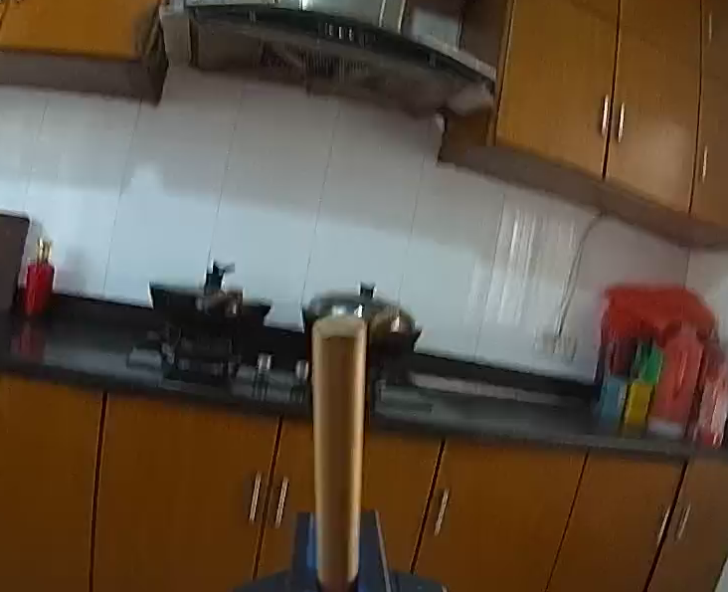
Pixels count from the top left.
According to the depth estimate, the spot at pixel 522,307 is 2.04 meters from the camera.
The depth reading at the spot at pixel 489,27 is 1.71 meters.
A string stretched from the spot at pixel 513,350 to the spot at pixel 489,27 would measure 1.06 meters.
